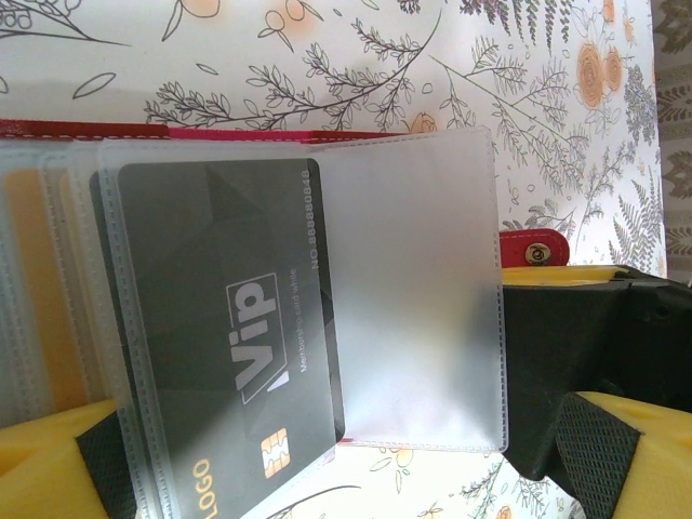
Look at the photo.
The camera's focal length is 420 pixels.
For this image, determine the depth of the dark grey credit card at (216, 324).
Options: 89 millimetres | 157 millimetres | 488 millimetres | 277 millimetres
89 millimetres
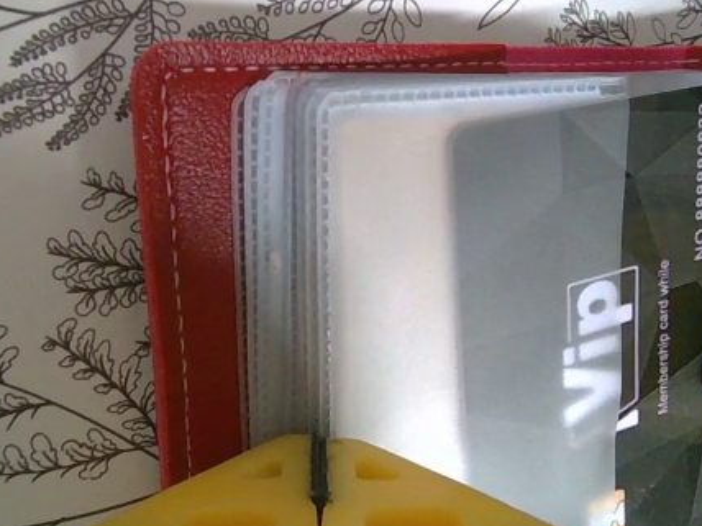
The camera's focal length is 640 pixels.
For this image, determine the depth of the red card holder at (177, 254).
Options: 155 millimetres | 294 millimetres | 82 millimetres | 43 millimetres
82 millimetres
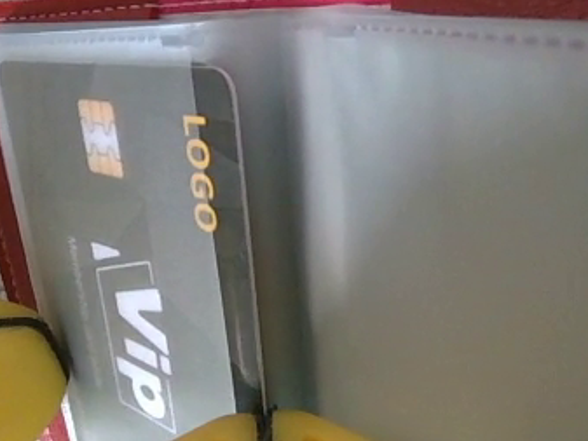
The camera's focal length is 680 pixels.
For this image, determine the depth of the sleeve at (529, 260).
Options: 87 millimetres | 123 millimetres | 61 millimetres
61 millimetres
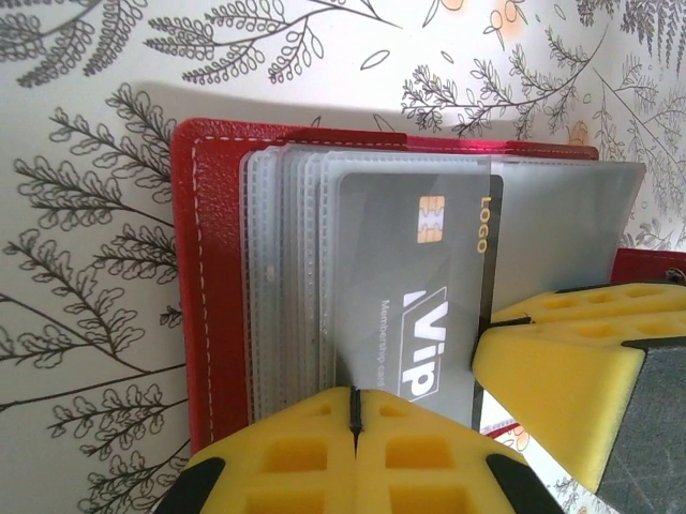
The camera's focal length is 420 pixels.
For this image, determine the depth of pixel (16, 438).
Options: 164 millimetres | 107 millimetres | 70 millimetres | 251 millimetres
70 millimetres
